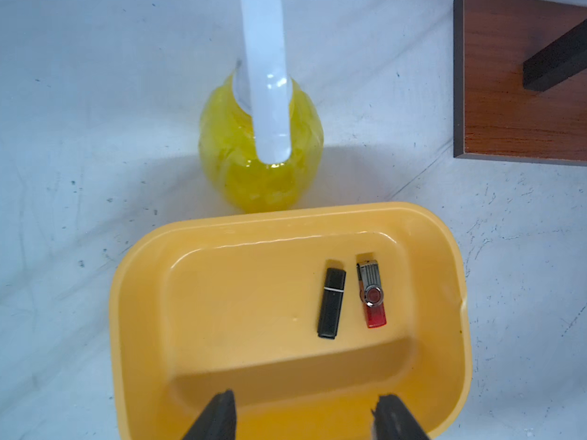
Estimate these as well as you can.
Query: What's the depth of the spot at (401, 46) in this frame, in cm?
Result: about 30.7 cm
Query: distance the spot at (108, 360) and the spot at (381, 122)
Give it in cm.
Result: about 30.6 cm
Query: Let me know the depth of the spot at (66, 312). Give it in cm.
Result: about 26.3 cm
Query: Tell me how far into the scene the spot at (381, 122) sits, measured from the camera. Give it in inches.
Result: about 11.8 in
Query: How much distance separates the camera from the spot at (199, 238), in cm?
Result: about 24.7 cm
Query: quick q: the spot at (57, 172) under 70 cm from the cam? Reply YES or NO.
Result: YES
